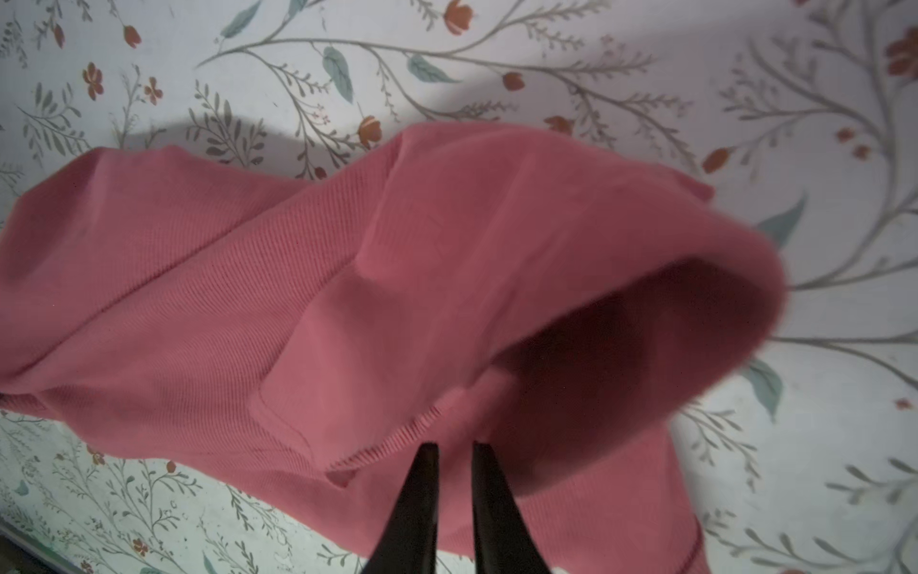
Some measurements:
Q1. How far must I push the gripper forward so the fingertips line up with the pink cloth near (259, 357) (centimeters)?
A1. ~5.3 centimeters

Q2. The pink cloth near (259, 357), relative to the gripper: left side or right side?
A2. left

